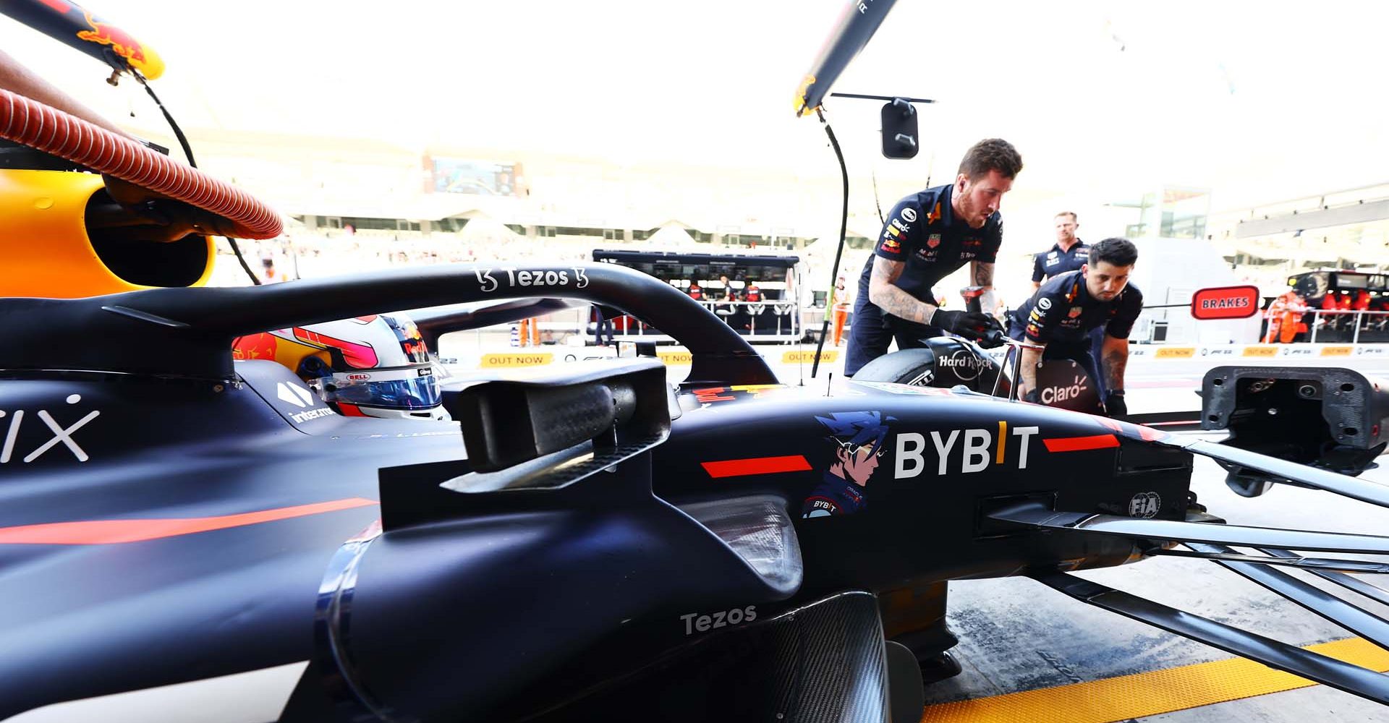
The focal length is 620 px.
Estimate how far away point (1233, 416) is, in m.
0.991
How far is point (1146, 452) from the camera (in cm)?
73.5
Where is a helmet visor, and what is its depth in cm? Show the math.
Pixel: (385, 390)
Edge pixels: (324, 389), (439, 392)
Apparent span = √((439 − 324)² + (392 − 389)²) = 115 px
Physical span ≈ 17.6 cm
Depth = focal length × physical span / apparent span = 620 × 17.6 / 115 = 94.9 cm
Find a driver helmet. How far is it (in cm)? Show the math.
Pixel: (357, 364)
Edge pixels: (238, 339), (438, 383)
Apparent span = √((438 − 238)² + (383 − 339)²) = 205 px
Physical span ≈ 30.7 cm
Depth = focal length × physical span / apparent span = 620 × 30.7 / 205 = 92.8 cm
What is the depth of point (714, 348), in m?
0.754
